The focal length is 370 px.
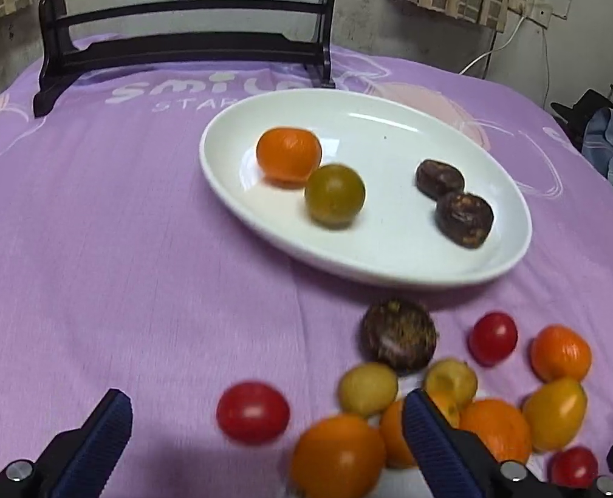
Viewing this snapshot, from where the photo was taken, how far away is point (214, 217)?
0.782 ft

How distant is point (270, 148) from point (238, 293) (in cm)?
10.3

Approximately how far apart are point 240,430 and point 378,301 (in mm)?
111

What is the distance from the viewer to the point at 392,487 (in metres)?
0.139

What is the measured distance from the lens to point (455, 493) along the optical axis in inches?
2.76

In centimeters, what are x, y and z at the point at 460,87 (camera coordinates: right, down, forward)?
(24.1, -25.3, 50.7)

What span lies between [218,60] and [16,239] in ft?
1.071

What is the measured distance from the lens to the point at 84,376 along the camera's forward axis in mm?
148

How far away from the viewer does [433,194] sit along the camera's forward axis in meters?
0.281

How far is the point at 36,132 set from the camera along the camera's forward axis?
298 millimetres

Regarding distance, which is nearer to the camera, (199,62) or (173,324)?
(173,324)

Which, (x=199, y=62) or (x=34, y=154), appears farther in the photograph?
(x=199, y=62)

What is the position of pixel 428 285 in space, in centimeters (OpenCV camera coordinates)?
(6.2, 1.7, 18.3)

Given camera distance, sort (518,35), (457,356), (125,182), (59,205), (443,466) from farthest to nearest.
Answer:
(518,35), (125,182), (59,205), (457,356), (443,466)

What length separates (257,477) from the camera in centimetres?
13.4

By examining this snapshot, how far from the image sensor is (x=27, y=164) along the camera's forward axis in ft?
0.839

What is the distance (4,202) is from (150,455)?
231mm

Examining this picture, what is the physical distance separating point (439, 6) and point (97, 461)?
3.222ft

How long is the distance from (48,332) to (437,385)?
20.0cm

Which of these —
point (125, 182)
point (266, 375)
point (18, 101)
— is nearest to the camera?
point (266, 375)

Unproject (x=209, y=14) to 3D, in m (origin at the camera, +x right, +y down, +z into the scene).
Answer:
(-0.244, -0.664, 0.870)

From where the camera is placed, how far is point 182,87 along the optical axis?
381 millimetres
